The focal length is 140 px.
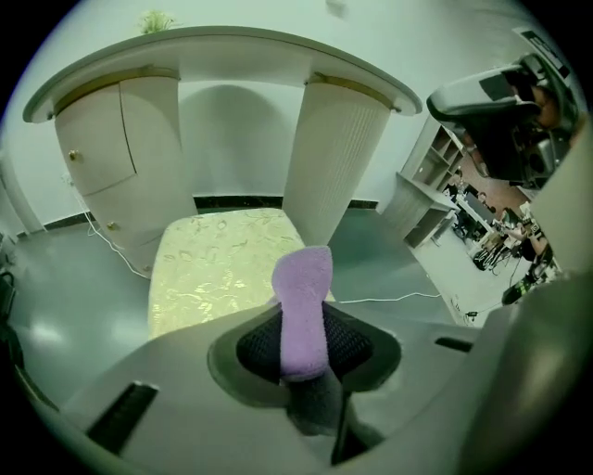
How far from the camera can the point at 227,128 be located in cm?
56.0

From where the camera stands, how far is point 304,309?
92mm

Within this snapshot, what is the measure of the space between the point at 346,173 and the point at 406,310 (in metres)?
0.81

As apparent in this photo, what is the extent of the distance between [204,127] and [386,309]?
1.33 metres

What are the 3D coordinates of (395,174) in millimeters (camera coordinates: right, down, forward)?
(888, -566, 1070)

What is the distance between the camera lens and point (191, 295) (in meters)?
0.14

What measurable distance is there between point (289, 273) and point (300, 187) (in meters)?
0.42

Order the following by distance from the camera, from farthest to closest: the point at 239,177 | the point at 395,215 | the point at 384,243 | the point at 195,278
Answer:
the point at 395,215 > the point at 384,243 > the point at 239,177 > the point at 195,278

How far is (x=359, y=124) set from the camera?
29.6 cm

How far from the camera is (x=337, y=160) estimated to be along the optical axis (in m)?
0.37

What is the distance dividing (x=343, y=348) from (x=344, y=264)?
0.77 meters

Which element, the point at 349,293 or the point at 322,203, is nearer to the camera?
the point at 322,203

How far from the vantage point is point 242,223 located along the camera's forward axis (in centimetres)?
24.4

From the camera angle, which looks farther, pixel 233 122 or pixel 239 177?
pixel 239 177

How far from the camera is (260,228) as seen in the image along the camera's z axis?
24.4 centimetres

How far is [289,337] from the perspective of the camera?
8.3 cm

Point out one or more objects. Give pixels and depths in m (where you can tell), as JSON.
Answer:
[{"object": "white cord", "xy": [397, 300]}, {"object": "seat", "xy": [214, 270], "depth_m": 0.171}, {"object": "cloth", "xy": [301, 312], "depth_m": 0.091}]

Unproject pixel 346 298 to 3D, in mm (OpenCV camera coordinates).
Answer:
(245, 311, 647)
